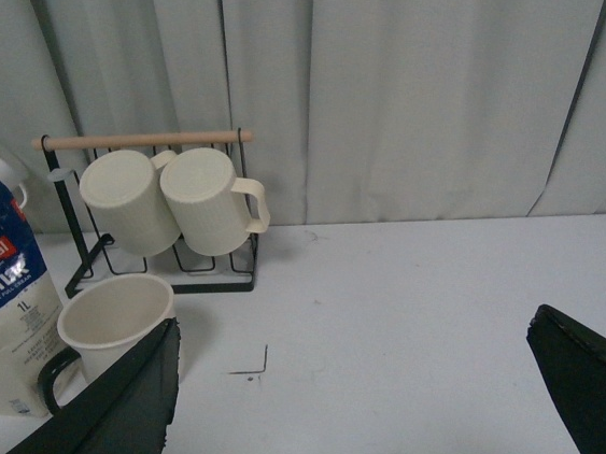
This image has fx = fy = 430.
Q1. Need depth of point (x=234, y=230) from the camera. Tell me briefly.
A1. Roughly 45.8 centimeters.

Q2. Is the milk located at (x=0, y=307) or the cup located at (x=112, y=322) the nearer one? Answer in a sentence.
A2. The milk is closer to the camera.

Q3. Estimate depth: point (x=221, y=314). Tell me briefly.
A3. 48.3 centimeters, roughly.

